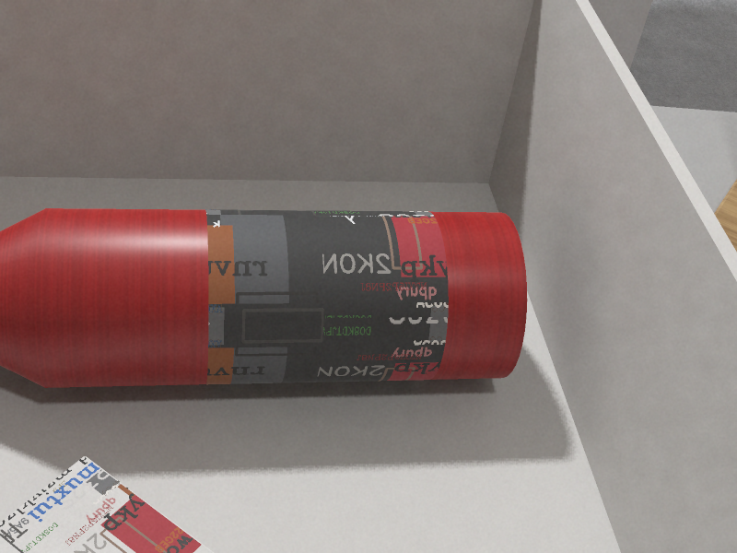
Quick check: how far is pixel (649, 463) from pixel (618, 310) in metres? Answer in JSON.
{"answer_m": 0.075}
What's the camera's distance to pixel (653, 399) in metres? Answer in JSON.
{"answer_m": 0.471}
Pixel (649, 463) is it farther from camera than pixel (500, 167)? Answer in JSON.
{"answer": false}
